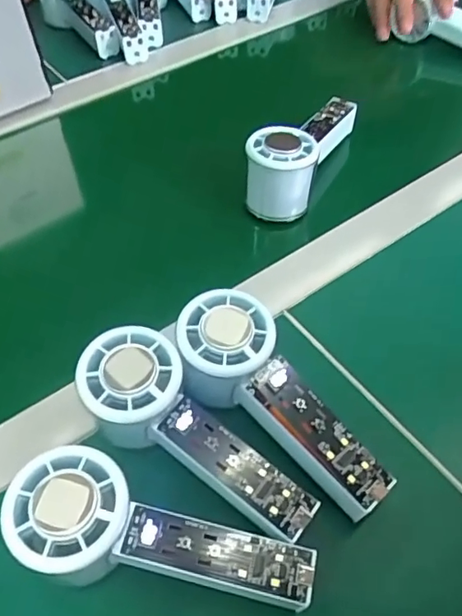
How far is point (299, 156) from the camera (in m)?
0.44
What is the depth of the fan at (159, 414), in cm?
30.5
